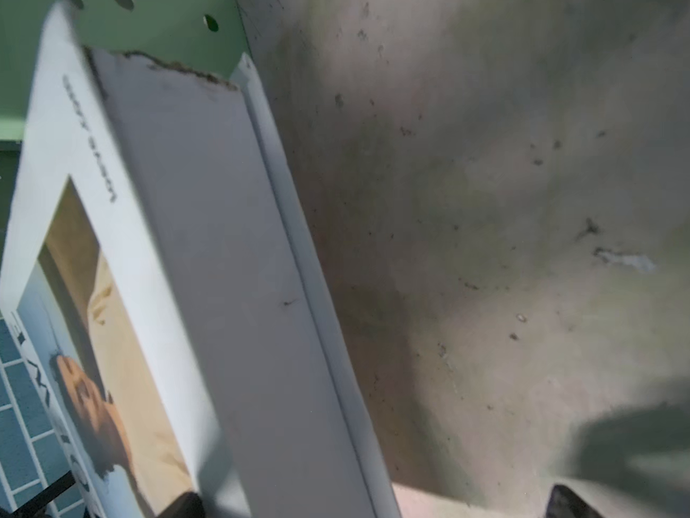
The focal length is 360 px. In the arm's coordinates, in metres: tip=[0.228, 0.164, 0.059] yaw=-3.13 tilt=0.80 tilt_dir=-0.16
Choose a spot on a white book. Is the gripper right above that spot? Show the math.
White book: at (167, 302)
Spot straight below the gripper: (364, 508)
Error right in the image ≈ -0.029 m
Error up in the image ≈ 0.053 m
Image right, in the arm's axes = (cos(yaw), sin(yaw)) = (cos(-3.13), sin(-3.13)) = (-1.000, -0.012)
Image up, in the arm's axes = (-sin(yaw), cos(yaw)) = (0.012, -1.000)
Move = error right × image right + error up × image up = -0.029 × (-1.000, -0.012) + 0.053 × (0.012, -1.000) = (0.030, -0.053) m
Goal = tip + move = (0.228, 0.164) + (0.030, -0.053) = (0.258, 0.111) m
Length of the move = √(0.030² + (-0.053)²) = 0.061 m
Lined up (within 0.02 m)? 0.061 ≥ 0.02, so no
